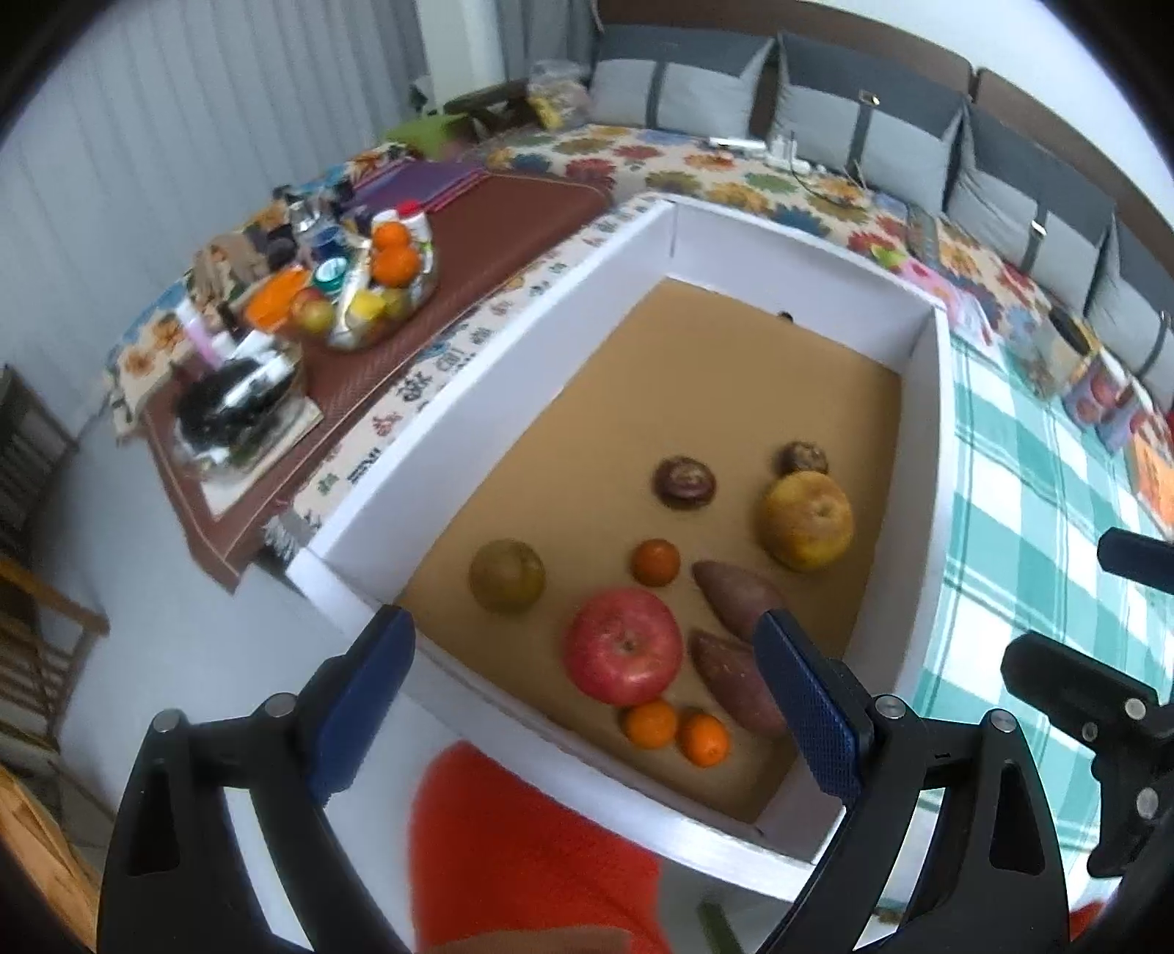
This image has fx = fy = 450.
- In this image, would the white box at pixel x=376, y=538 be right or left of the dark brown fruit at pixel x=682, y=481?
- left
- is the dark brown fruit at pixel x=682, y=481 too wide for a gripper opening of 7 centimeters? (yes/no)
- no
